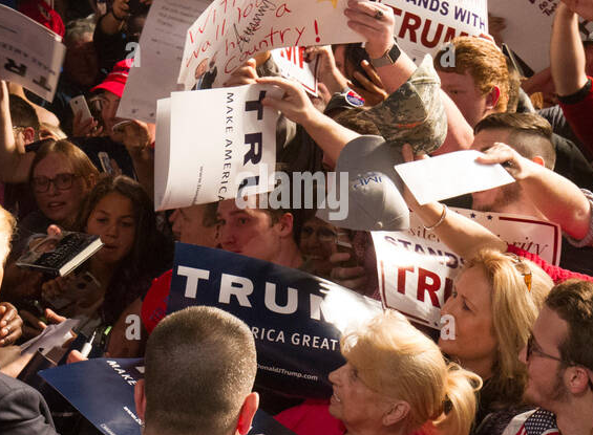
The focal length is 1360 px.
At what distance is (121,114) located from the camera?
4250 millimetres

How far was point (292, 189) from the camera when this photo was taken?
155 inches

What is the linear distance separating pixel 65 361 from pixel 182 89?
87 centimetres

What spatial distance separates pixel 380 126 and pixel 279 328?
0.82 metres

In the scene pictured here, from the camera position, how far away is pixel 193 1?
431 cm

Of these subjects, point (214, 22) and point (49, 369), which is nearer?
point (49, 369)

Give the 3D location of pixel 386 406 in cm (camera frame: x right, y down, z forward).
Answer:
(20, 41, 296)

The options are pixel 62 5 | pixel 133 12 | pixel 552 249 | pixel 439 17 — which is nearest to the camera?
pixel 552 249

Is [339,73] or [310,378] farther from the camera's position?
[339,73]

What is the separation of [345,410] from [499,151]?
0.97m

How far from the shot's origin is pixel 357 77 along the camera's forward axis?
4.92 metres

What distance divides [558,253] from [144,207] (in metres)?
1.43

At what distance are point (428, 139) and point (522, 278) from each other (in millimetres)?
775

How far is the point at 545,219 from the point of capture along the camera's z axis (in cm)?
380

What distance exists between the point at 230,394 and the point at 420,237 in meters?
1.22

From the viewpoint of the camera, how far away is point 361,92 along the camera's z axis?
4912 millimetres

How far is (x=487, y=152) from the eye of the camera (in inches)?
145

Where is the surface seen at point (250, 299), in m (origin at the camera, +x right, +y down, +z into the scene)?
(-0.11, 0.20, 3.37)

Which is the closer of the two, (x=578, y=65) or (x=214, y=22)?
(x=214, y=22)

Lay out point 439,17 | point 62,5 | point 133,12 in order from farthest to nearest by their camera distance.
1. point 62,5
2. point 133,12
3. point 439,17

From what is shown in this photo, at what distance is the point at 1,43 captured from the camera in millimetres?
4777

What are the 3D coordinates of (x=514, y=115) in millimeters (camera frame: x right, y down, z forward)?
(656, -306, 4110)

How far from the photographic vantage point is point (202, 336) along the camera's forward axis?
2.49m
